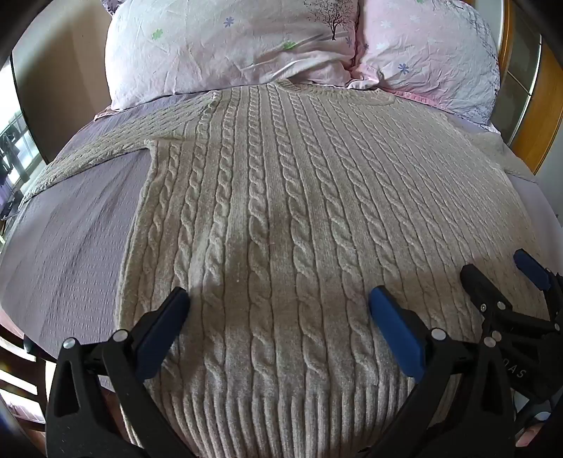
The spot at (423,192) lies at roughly 161 mm from the camera.
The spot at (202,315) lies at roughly 103 mm from the camera.
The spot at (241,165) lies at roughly 170 mm from the camera.
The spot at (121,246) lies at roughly 138 mm from the camera.
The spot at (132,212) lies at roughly 158 mm from the camera.
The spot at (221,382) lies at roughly 83 mm from the camera.
